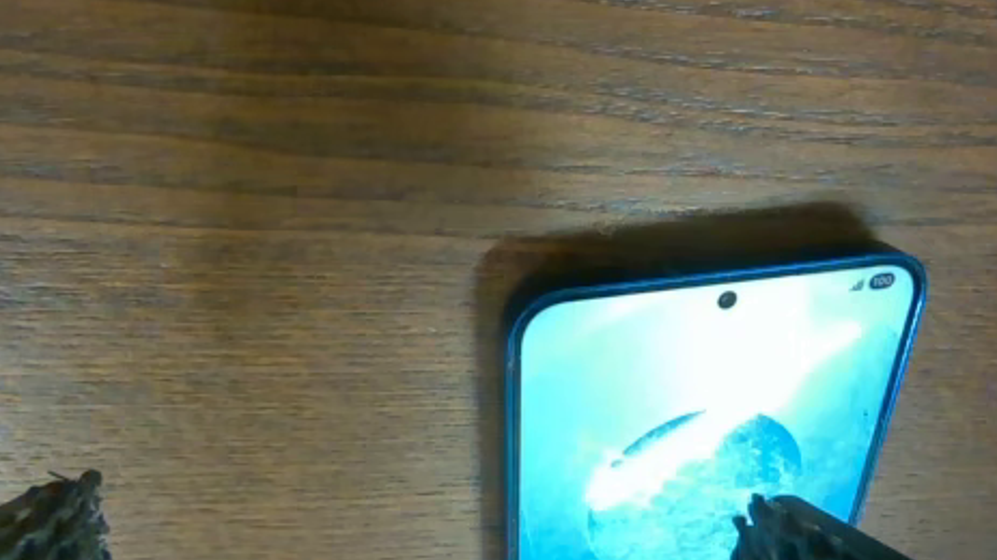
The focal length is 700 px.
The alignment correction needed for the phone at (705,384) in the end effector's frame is five centimetres to the right and zero centimetres up.
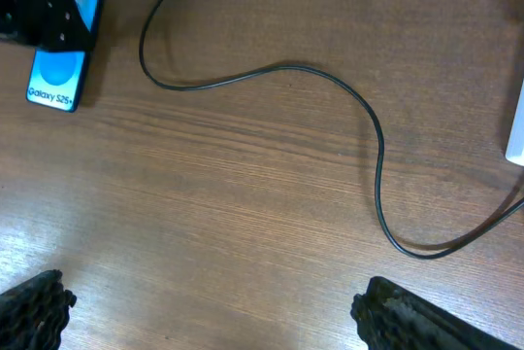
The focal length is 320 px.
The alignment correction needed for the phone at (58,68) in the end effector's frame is nineteen centimetres to the left and three centimetres up.
